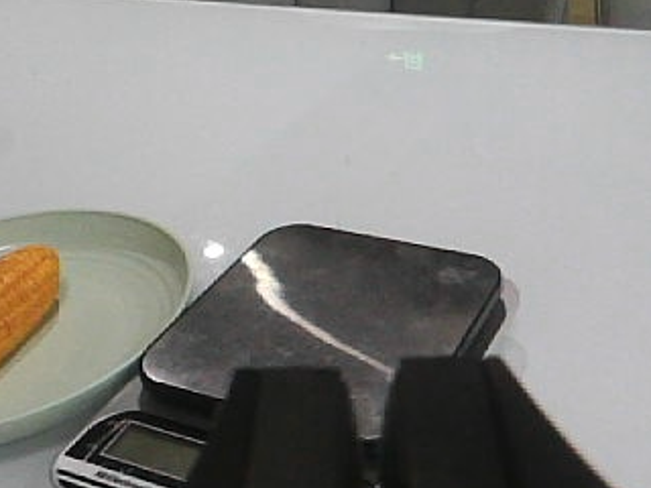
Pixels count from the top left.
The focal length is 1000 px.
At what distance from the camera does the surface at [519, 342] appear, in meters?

I'd estimate 0.506 meters.

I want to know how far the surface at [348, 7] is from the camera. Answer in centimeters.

I'd say 126.7 centimeters.

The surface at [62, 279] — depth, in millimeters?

Somewhere near 588 millimeters.

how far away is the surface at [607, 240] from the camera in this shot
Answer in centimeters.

Estimated at 57.8 centimeters.

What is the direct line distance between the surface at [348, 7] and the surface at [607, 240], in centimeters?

My estimate is 76.5 centimeters.

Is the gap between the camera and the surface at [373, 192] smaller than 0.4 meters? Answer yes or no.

no

